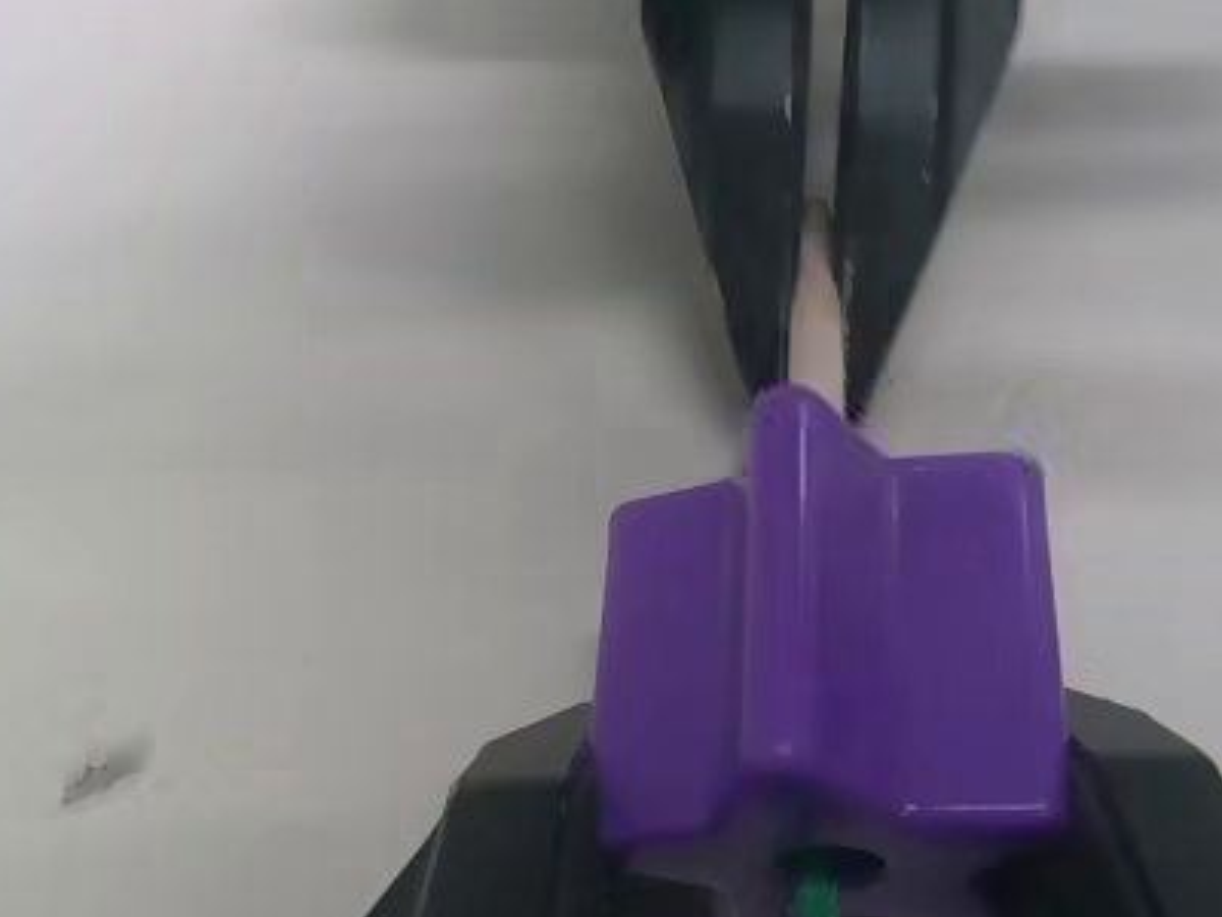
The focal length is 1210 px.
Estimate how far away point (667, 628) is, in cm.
8.3
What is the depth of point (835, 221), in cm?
10.9
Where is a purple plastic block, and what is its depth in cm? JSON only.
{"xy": [826, 652], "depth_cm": 7.4}
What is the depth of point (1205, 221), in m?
0.124
